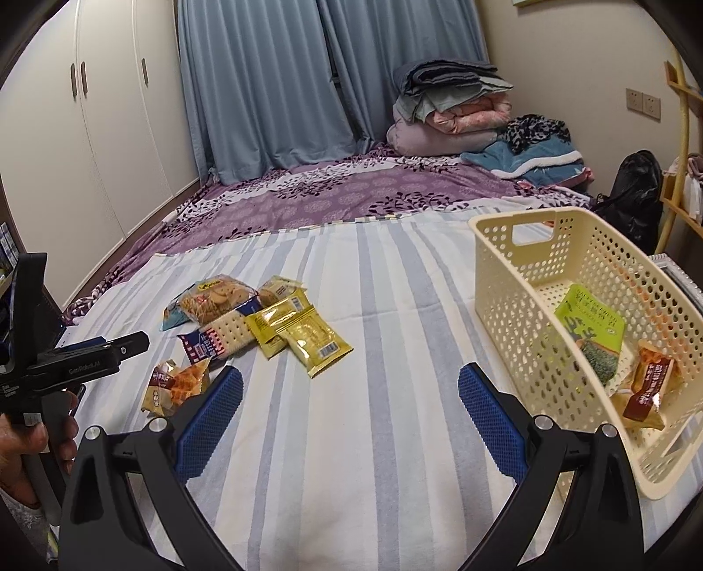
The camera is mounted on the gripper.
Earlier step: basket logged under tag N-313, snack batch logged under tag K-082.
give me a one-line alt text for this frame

A gripper's view of a bed with a striped sheet, a group of wrapped snacks on the left and a plastic basket on the right.

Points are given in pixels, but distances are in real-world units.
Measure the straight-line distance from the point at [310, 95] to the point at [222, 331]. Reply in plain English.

The distance separating the point at [310, 95] and the point at [222, 331] is roughly 56.4 in.

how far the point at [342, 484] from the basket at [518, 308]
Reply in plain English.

Measured in 3D, the distance from the point at [342, 484] to the basket at [518, 308] is 7.6 in.

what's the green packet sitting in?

the cream plastic basket

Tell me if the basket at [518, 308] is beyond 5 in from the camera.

yes

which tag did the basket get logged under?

N-313

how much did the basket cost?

I can't tell the basket's price from a photo.

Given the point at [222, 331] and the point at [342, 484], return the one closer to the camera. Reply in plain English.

Of the point at [222, 331] and the point at [342, 484], nearest the camera position is the point at [342, 484].

